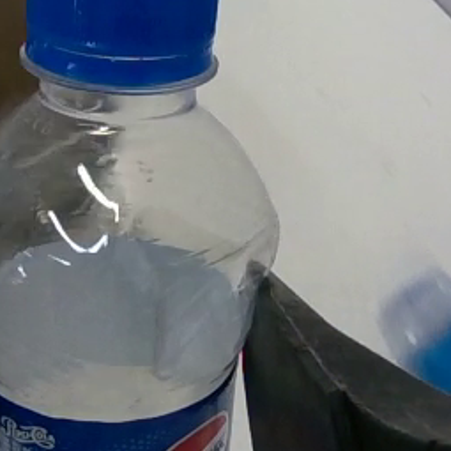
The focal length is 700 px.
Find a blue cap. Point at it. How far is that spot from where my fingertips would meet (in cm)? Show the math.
Where the fingertips would meet: at (113, 280), depth ≈ 14.9 cm
Blue cap: at (119, 6), depth ≈ 10.0 cm
Ahead = object depth - fingertip depth = 10.0 - 14.9 = -4.9 cm
Right of the fingertips ≈ 0.3 cm
Down from the fingertips ≈ -4.6 cm
Straight-line distance = sqrt(ahead^2 + right^2 + down^2) = sqrt((-4.9)^2 + 0.3^2 + (-4.6)^2) = 6.7 cm
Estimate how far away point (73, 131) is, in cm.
11.2
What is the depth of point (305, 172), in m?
0.558
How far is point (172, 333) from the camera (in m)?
0.108
